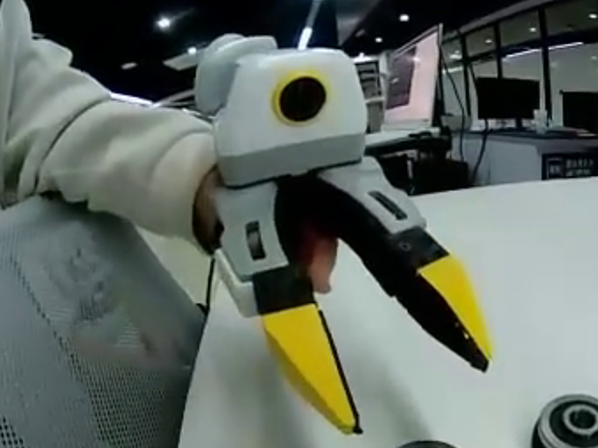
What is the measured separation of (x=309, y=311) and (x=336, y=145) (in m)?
0.09

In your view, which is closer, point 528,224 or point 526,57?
point 528,224

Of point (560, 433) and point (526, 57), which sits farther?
point (526, 57)

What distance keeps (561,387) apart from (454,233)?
0.30m

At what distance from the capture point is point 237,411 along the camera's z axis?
21.6 centimetres

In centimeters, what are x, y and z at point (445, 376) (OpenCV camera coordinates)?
(8.5, 9.0, 19.6)

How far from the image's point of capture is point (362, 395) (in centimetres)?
20.0

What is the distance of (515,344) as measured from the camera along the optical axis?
0.671ft

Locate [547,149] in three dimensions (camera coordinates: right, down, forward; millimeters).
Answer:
(1344, -505, 1763)

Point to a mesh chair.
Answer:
[7,411]

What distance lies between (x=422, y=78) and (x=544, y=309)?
26.49 inches

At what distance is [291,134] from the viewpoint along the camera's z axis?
17.4cm

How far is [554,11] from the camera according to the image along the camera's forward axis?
298.3 centimetres

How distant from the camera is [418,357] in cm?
22.2

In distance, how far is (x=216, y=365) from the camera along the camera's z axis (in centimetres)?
27.6

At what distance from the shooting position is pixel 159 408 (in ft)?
0.73

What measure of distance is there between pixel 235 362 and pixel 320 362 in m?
0.17

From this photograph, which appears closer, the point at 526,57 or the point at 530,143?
the point at 530,143
